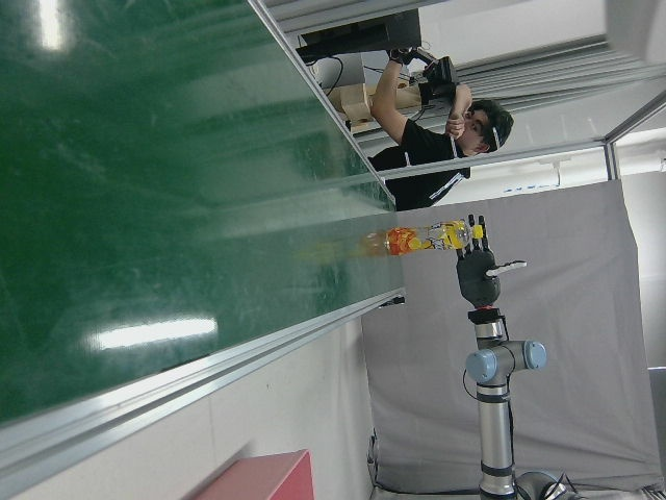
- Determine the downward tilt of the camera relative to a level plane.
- 12°
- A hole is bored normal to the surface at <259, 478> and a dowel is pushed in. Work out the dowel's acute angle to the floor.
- 5°
